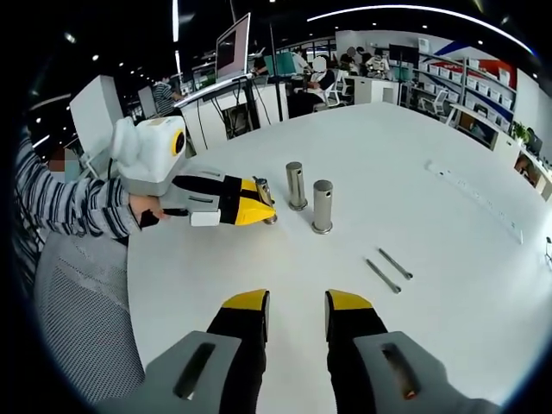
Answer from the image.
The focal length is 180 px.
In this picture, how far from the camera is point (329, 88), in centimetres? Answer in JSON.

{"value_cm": 198.2}

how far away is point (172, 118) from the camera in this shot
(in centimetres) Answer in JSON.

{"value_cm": 13.7}

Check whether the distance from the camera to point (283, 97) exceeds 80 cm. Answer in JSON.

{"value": true}

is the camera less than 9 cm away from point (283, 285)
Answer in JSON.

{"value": false}

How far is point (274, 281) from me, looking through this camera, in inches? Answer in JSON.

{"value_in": 7.0}

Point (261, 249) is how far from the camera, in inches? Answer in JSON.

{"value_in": 8.2}

